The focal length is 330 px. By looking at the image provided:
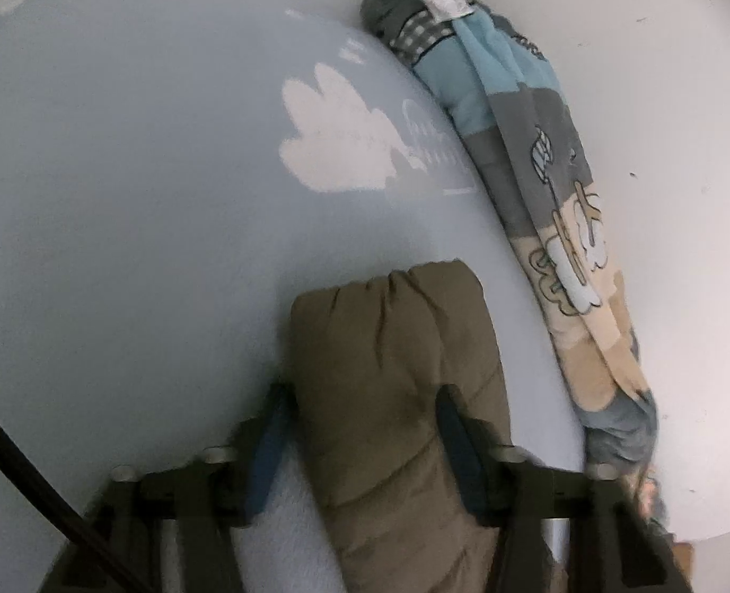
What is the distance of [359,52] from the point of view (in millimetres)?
259

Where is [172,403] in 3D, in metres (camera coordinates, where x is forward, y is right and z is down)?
(0.087, -0.062, 0.034)

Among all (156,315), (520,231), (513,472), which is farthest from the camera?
(520,231)

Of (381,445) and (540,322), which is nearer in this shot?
(381,445)

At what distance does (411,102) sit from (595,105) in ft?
2.17

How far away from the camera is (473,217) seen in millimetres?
307

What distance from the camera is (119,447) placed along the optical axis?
70mm

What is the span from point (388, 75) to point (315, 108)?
16.3 cm

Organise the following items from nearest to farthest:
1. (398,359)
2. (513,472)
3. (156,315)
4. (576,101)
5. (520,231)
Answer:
(513,472) → (156,315) → (398,359) → (520,231) → (576,101)

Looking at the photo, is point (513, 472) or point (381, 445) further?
point (381, 445)

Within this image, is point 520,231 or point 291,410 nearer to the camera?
point 291,410

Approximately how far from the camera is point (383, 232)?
0.19m

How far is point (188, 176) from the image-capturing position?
11.2 cm

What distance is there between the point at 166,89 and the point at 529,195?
1.122 ft

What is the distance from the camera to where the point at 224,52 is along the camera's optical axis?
0.14 m

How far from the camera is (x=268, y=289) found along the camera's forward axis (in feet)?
0.41

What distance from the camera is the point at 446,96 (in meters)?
0.32

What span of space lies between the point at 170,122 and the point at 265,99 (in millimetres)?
62

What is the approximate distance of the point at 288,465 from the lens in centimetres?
10.7

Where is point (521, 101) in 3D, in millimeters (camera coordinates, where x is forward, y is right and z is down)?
(285, 173, -218)

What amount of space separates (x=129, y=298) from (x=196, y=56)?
138 millimetres

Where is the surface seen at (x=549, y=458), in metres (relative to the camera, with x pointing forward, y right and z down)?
(0.302, 0.216, 0.187)

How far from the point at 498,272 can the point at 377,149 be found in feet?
0.57
